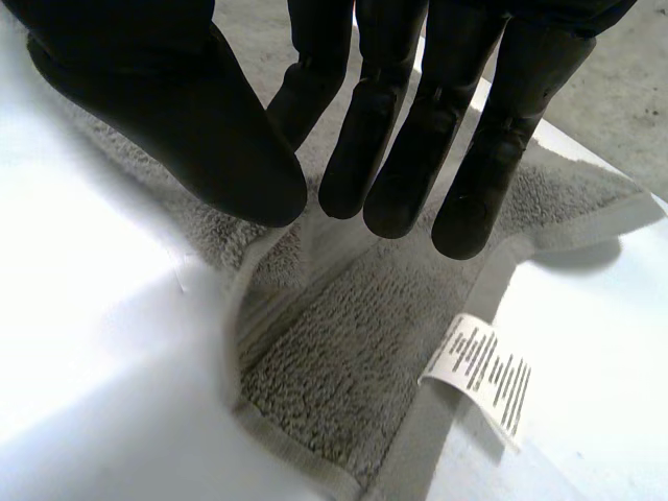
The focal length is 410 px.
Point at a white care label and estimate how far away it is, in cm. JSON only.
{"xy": [474, 360], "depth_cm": 16.2}
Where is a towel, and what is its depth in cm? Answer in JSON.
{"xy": [339, 315], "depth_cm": 16.1}
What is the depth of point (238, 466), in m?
0.115
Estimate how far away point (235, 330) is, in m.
0.143
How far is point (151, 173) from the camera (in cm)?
17.8
